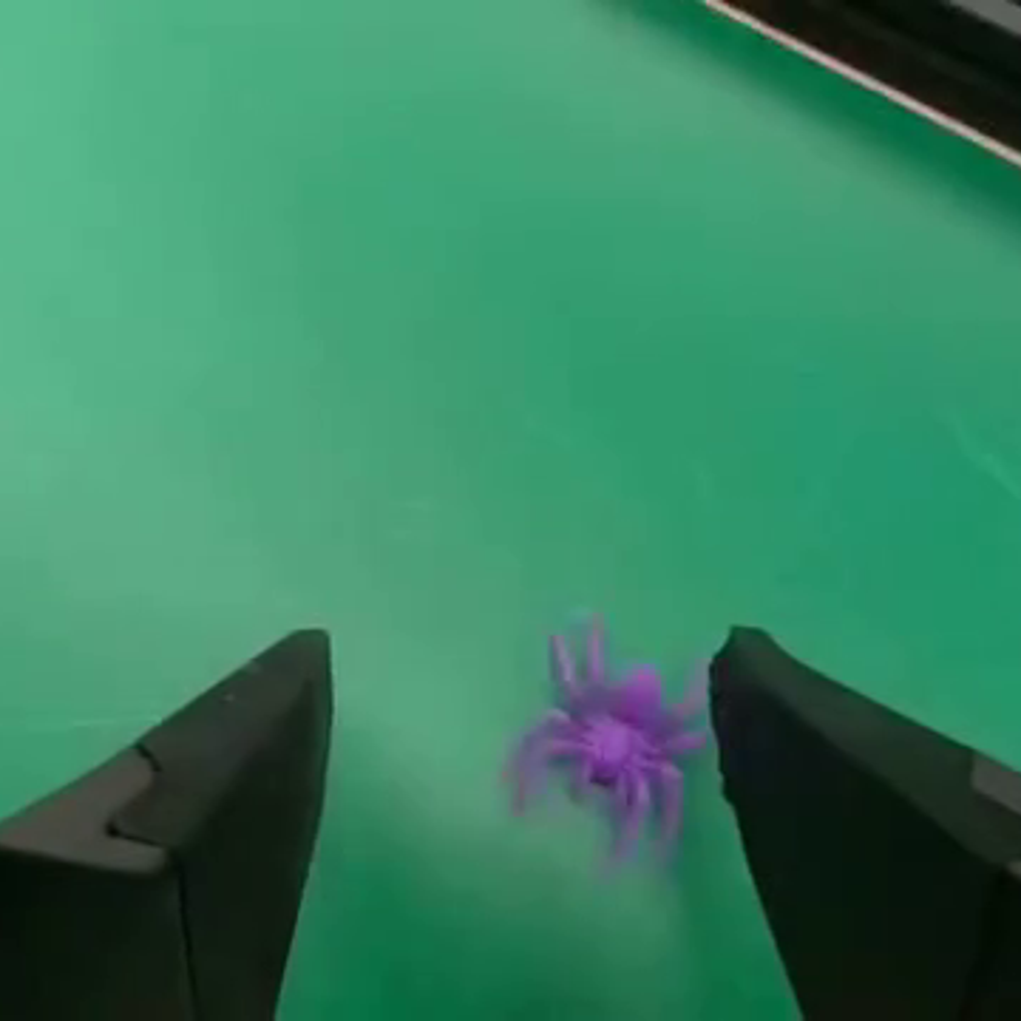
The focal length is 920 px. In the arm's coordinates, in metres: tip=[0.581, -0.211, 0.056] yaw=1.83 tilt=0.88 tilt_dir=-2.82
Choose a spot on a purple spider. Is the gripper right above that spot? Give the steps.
Purple spider: at (611, 741)
Where the gripper would land: (528, 716)
Gap right in the image ≈ 0.011 m
Gap up in the image ≈ -0.003 m
Image right, in the arm's axes = (cos(yaw), sin(yaw)) = (cos(1.83), sin(1.83)) = (-0.256, 0.967)
Image up, in the arm's axes = (-sin(yaw), cos(yaw)) = (-0.967, -0.256)
Move = gap right × image right + gap up × image up = 0.011 × (-0.256, 0.967) + (-0.003) × (-0.967, -0.256) = (0.000, 0.011) m
New position = tip + move = (0.581, -0.211) + (0.000, 0.011) = (0.581, -0.200) m
Distance to move = √(0.000² + 0.011²) = 0.011 m
Lined up (within 0.02 m)? 0.011 < 0.02, so yes
